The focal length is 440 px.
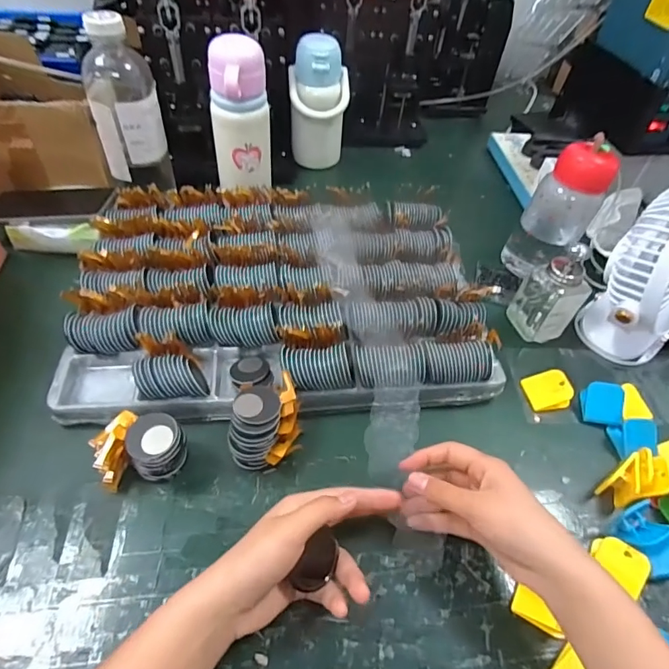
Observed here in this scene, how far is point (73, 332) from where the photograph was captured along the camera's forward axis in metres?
0.430

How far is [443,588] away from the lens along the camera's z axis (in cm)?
35.1

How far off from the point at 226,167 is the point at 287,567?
0.511m

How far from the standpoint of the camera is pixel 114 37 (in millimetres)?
491

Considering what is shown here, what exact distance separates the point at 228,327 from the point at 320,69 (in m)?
0.418

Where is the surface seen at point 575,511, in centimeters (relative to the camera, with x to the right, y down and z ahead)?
(22.2, 16.4, 40.4)

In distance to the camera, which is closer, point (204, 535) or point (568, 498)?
point (204, 535)

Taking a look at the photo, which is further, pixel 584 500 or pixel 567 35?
pixel 567 35

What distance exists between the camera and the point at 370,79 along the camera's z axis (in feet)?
2.541

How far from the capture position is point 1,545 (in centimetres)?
34.9

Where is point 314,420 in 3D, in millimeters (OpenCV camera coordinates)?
(-20, 83, 427)

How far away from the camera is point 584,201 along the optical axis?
1.729ft

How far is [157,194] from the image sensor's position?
1.880 ft

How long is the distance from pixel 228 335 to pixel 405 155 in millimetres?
533

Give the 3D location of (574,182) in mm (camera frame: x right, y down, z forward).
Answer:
(281, -179, 514)

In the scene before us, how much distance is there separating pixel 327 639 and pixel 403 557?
8.4cm

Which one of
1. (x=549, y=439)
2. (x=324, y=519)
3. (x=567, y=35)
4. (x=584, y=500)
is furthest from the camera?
(x=567, y=35)

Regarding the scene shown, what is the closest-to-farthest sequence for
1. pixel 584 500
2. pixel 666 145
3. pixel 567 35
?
pixel 584 500 < pixel 666 145 < pixel 567 35

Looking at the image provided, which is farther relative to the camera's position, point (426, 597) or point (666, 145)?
point (666, 145)

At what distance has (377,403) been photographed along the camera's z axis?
0.400 meters

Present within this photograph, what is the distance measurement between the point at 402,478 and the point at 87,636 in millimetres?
262

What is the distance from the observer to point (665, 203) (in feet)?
1.338

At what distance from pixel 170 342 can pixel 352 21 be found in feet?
1.954
